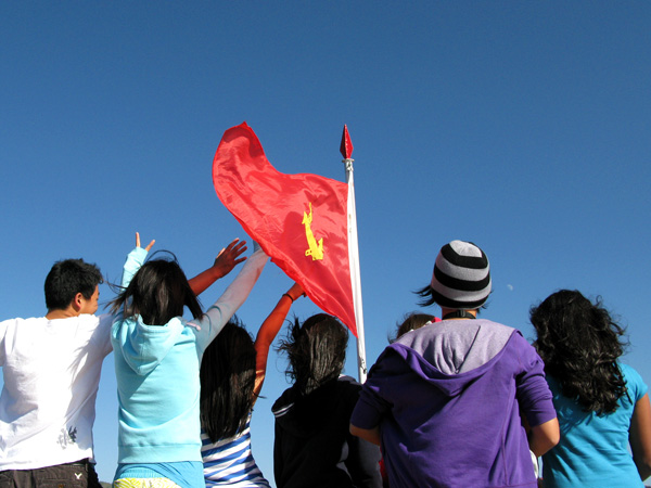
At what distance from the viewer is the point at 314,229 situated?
625cm

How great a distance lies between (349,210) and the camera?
668 cm

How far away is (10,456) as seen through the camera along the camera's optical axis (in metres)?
4.30

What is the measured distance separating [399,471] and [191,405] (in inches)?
51.6

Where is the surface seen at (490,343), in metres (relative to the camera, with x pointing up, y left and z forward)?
(-0.51, -0.85, 3.43)

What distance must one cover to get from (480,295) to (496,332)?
1.07 feet

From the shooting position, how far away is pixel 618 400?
14.2 feet

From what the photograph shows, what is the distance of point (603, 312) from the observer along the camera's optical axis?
446 cm

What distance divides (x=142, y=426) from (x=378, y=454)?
1.58 metres

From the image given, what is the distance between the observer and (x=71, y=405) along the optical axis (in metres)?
4.42

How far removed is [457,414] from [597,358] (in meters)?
1.42

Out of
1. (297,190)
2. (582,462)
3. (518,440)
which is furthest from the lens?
(297,190)

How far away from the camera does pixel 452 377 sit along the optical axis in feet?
11.0

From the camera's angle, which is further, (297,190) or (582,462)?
(297,190)

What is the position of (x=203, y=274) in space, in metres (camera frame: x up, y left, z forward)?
(-0.23, 0.91, 5.00)

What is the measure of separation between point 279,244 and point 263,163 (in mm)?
932

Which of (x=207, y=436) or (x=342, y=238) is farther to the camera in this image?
(x=342, y=238)

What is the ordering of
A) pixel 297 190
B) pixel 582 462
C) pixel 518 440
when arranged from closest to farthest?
pixel 518 440
pixel 582 462
pixel 297 190

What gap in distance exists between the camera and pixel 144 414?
390 centimetres

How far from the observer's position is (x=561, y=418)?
4.29m

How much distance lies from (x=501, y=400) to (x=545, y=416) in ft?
0.90

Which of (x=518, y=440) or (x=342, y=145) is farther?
(x=342, y=145)

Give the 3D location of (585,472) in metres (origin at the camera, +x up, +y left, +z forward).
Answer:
(-1.42, -1.62, 4.16)
